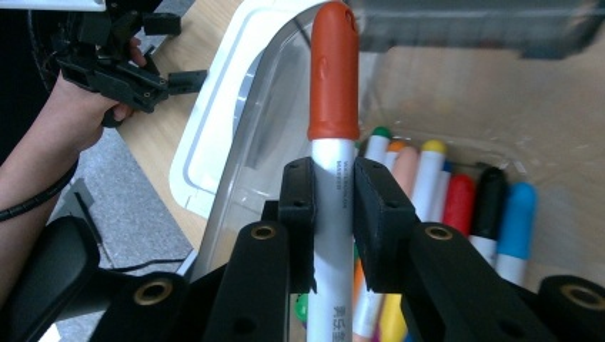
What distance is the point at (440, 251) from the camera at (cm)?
6.5cm
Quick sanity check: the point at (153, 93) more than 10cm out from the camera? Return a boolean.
True
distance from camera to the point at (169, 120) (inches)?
13.6in
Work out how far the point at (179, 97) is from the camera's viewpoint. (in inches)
13.7in
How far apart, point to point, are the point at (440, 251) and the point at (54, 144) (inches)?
15.2in
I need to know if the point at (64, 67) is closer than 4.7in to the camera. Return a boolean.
False
